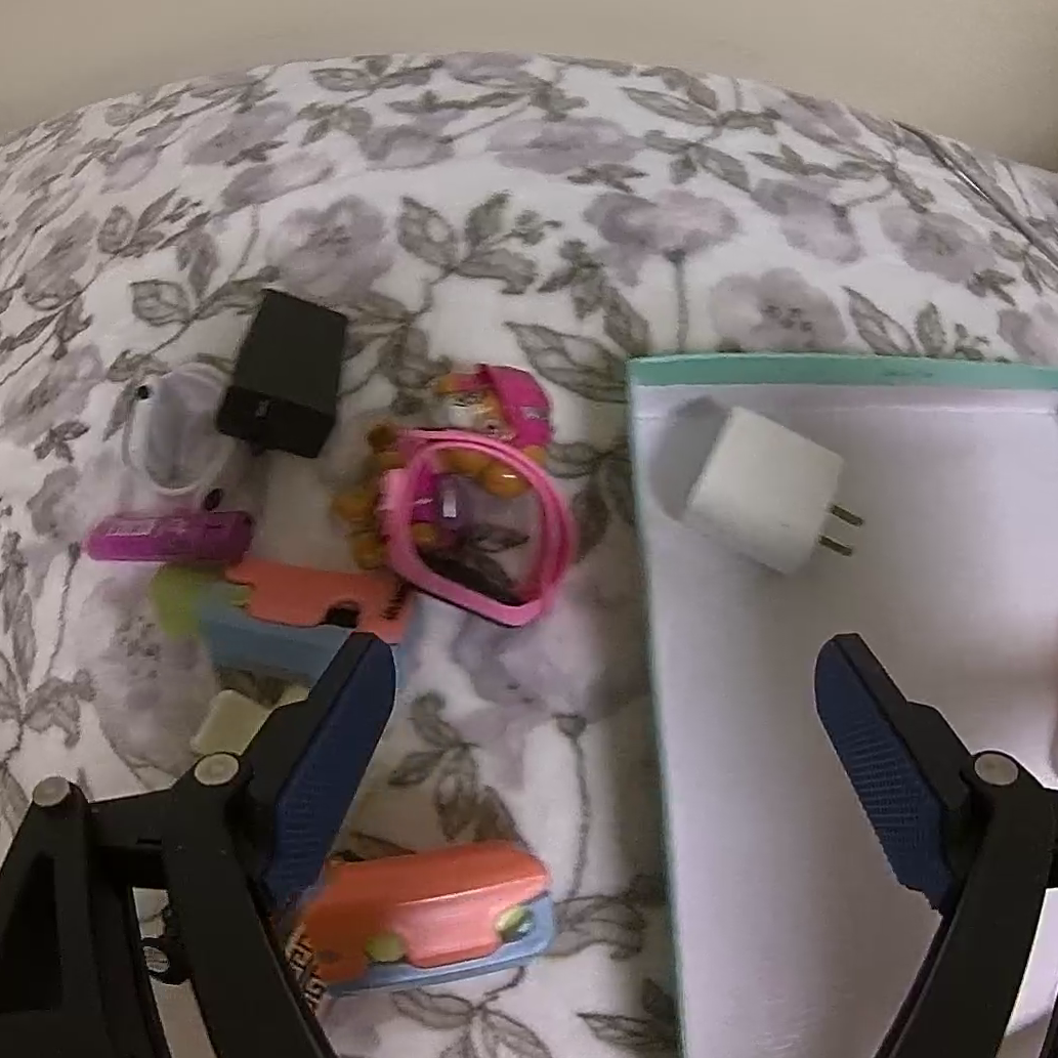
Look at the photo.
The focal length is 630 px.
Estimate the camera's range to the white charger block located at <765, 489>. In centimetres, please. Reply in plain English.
The z-distance from the camera to the white charger block located at <765, 489> is 19 cm.
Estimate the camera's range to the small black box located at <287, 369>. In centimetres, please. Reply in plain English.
The z-distance from the camera to the small black box located at <287, 369> is 20 cm.
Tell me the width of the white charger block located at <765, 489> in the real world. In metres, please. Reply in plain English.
For the white charger block located at <765, 489>, the width is 0.04 m.
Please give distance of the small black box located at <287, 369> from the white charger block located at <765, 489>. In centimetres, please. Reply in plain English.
The distance from the small black box located at <287, 369> to the white charger block located at <765, 489> is 16 cm.
